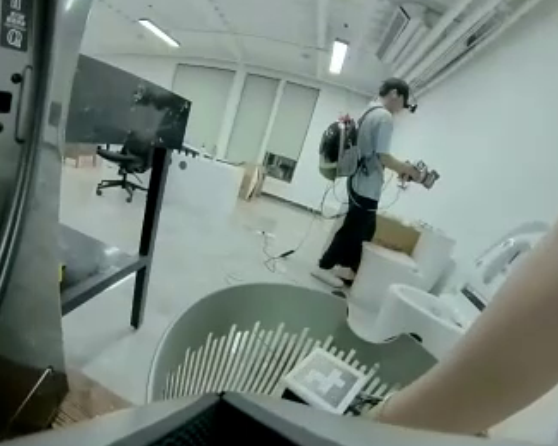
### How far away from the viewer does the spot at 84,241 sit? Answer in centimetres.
71.4 centimetres from the camera.

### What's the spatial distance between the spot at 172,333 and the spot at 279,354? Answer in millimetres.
It's about 231 millimetres.

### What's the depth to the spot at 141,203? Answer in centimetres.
The depth is 255.0 centimetres.

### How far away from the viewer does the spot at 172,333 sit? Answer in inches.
It's roughly 7.3 inches from the lens.

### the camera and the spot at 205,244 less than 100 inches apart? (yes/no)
yes

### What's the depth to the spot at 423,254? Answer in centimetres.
192.0 centimetres from the camera.

